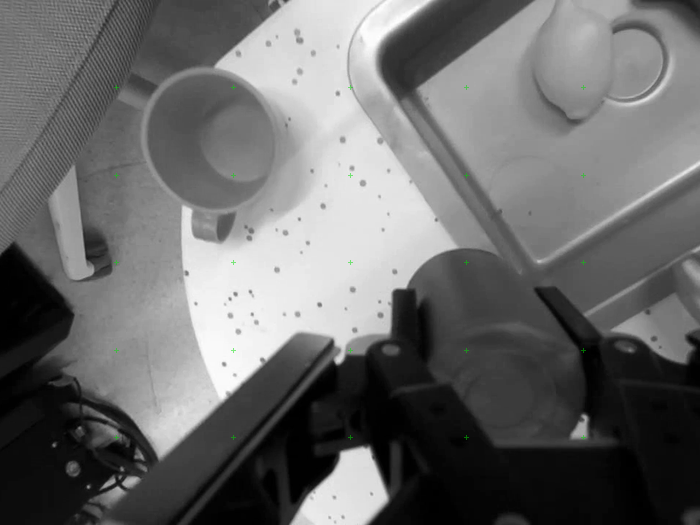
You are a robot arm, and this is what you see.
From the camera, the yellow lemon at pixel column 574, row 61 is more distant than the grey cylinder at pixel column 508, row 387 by 12.4 centimeters.
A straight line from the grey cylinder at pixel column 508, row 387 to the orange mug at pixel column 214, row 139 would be 19.1 centimeters long.
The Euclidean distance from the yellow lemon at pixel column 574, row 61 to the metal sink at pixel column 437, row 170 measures 9.0 centimeters.
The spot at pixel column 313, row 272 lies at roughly 27.4 centimeters from the camera.
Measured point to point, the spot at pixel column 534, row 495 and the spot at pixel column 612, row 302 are 19.7 centimeters apart.
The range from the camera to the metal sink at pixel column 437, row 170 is 24.8 centimeters.
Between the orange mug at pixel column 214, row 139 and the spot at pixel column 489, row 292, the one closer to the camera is the spot at pixel column 489, row 292.
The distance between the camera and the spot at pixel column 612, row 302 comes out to 24.6 centimeters.
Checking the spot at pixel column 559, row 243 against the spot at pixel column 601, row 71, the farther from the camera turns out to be the spot at pixel column 559, row 243.
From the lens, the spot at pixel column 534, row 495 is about 7.7 centimeters away.
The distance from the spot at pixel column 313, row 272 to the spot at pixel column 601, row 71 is 17.5 centimeters.
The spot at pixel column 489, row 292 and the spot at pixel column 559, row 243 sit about 18.1 centimeters from each other.
